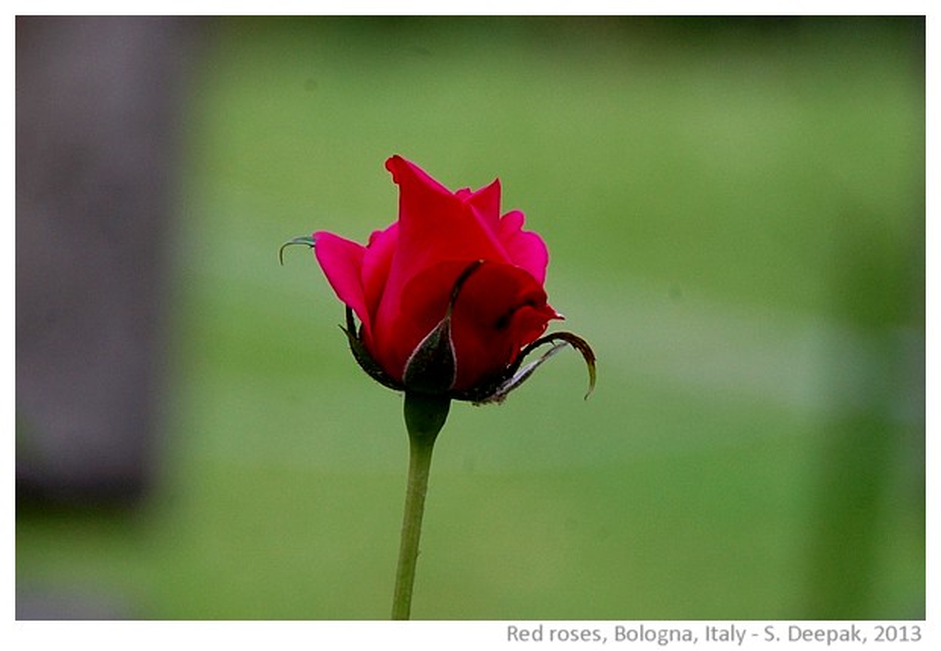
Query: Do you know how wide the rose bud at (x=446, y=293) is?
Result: roughly 43 millimeters
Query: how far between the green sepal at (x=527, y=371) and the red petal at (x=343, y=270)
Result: Around 42 millimeters.
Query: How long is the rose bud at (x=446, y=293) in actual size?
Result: About 63 millimeters, I think.
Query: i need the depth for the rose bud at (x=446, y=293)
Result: 336 millimeters from the camera.
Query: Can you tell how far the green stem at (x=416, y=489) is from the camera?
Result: Maybe 329 millimeters.
